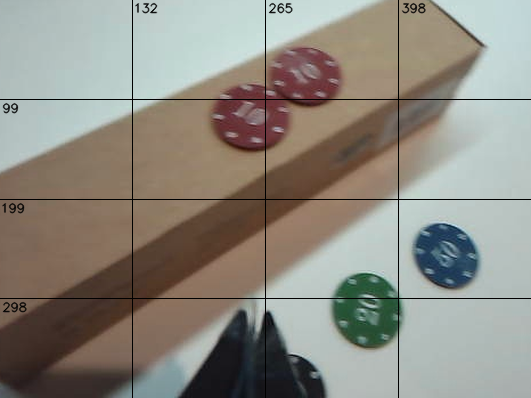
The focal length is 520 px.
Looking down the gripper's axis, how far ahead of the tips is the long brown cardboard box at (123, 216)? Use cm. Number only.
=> 10.7
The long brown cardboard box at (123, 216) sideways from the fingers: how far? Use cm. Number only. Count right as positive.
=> -6.7
